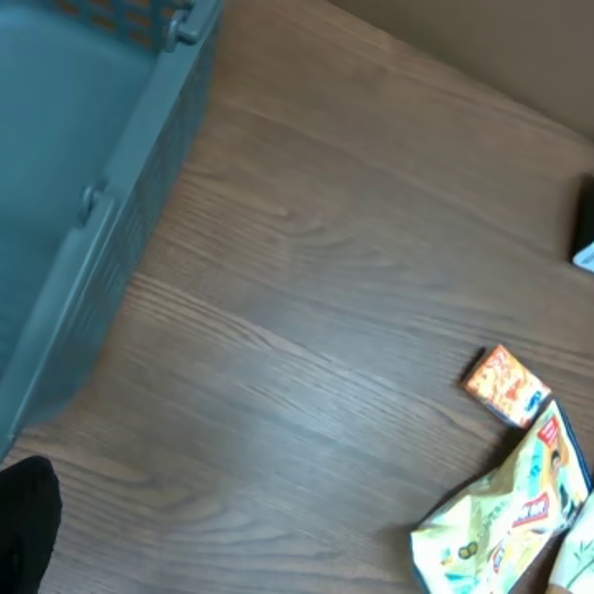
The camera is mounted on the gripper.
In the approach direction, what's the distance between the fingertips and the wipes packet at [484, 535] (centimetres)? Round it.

26

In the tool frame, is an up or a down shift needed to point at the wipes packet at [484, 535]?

down

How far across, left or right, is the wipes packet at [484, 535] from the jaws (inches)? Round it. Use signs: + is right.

5

